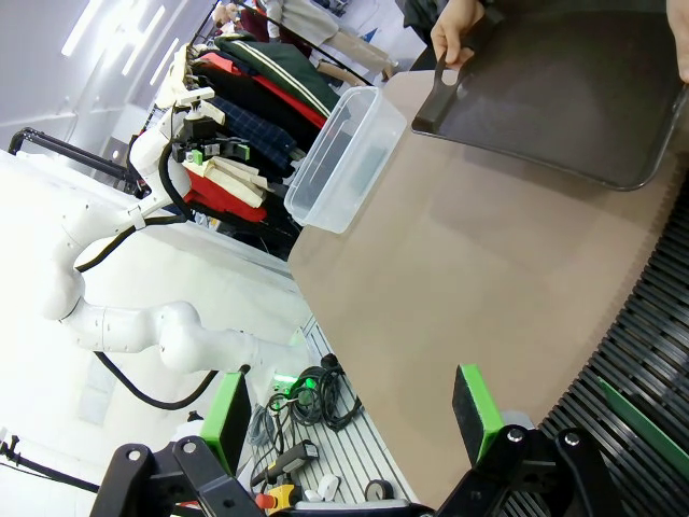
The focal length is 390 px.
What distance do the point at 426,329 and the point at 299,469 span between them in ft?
1.879

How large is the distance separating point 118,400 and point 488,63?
8.219 ft

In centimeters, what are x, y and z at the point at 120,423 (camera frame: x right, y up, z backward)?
(-147.9, -102.3, -210.4)

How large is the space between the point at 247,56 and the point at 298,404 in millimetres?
1522

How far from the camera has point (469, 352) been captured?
1.504 feet

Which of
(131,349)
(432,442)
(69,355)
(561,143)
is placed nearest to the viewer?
(561,143)

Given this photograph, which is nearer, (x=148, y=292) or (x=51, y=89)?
(x=148, y=292)

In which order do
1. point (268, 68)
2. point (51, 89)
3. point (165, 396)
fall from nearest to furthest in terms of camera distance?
point (268, 68) → point (165, 396) → point (51, 89)

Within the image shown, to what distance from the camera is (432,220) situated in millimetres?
616

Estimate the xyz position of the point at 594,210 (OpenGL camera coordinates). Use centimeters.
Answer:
(28.0, 6.4, -37.3)

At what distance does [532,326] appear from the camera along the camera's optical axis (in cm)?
39.7

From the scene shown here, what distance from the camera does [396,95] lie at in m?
0.902

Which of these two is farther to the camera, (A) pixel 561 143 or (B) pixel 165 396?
(B) pixel 165 396

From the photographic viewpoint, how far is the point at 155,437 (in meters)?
2.222

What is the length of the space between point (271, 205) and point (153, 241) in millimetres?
707

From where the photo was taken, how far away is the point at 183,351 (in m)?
0.821

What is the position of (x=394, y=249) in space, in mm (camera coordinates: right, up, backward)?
(84, 31, -674)

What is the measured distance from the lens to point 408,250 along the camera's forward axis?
0.639 meters

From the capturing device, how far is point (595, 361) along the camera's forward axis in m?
0.304

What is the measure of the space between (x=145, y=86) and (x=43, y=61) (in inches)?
129.37

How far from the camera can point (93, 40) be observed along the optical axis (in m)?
2.614

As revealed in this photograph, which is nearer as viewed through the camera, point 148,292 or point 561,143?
point 561,143

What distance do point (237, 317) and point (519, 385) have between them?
189.5 centimetres
